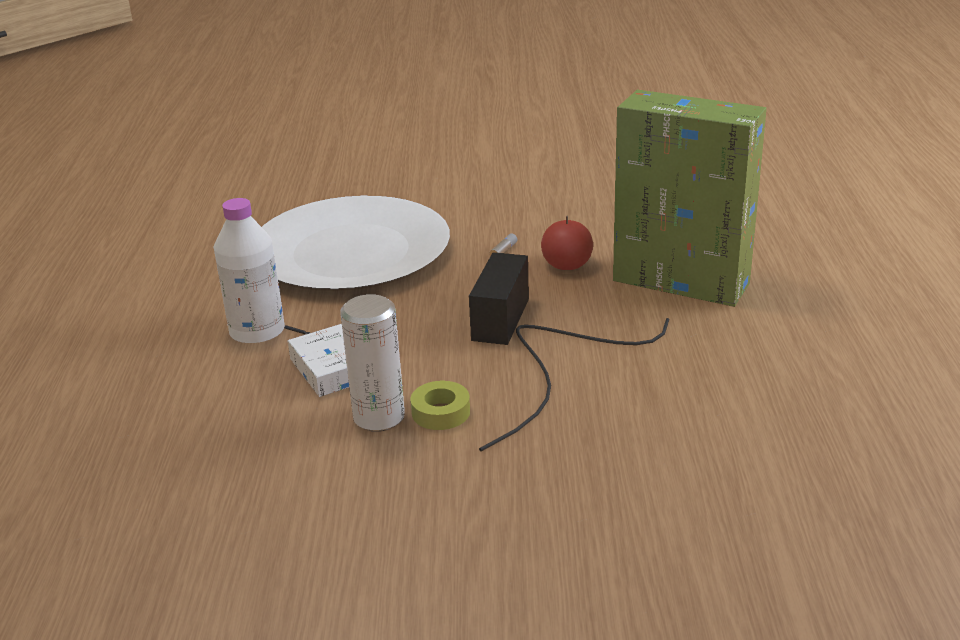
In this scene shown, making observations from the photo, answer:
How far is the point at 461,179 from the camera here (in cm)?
167.2

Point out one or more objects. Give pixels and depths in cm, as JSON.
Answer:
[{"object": "plate", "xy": [355, 241], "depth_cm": 150.7}]

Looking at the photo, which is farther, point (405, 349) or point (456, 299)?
point (456, 299)

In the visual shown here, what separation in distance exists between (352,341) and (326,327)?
0.239m

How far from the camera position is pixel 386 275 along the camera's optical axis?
1406 mm

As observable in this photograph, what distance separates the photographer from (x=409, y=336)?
130.8 centimetres

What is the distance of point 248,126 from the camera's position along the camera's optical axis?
1885 mm

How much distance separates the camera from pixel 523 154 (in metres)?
1.741

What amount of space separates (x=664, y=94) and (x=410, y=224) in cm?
39.8

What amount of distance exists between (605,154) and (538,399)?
64.4 cm

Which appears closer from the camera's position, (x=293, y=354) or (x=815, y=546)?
(x=815, y=546)

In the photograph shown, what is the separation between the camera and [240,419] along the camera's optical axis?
1.183 meters

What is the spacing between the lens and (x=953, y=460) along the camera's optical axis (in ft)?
3.548

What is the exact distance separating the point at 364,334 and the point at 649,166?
412mm

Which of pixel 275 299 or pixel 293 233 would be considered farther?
pixel 293 233

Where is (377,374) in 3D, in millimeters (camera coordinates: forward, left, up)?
(1116, 100, -53)

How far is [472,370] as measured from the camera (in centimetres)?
124.4

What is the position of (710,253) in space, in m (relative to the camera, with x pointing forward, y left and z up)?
(1.315, -0.265, 0.076)
